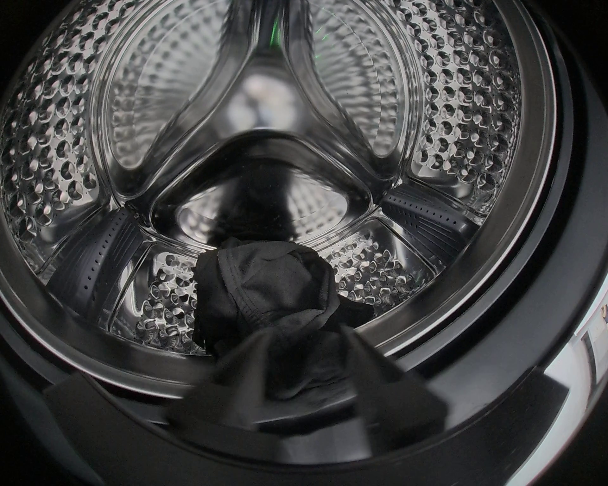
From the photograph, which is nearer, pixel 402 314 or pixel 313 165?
pixel 402 314

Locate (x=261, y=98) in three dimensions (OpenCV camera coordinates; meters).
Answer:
(-0.047, -0.163, 0.145)

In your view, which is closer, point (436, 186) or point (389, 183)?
point (436, 186)

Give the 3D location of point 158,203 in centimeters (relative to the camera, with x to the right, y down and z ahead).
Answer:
(-21.1, -5.7, 18.7)

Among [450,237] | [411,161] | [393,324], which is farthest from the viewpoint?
[411,161]

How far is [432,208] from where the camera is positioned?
0.178 metres

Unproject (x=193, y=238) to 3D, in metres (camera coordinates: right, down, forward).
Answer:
(-0.195, -0.007, 0.256)

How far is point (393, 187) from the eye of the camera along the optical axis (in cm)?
27.6

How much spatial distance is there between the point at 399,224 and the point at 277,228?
208 mm

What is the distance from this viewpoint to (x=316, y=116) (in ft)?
0.570

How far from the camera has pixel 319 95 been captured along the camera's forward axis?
0.516 ft

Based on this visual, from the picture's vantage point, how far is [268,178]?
0.216 metres

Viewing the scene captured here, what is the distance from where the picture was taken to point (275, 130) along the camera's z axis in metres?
0.173

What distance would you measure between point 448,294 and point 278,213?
24.0 centimetres

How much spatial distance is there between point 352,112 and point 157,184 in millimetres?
288

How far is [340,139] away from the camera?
0.203m

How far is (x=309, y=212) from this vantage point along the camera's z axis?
274mm

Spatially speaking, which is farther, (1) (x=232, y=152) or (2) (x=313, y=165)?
(2) (x=313, y=165)

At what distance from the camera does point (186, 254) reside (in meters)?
0.244

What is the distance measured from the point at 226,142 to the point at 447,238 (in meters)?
0.291

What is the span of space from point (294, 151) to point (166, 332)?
278 mm

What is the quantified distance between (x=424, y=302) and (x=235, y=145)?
24.7 centimetres

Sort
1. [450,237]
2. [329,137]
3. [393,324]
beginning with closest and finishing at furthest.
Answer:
[393,324], [450,237], [329,137]
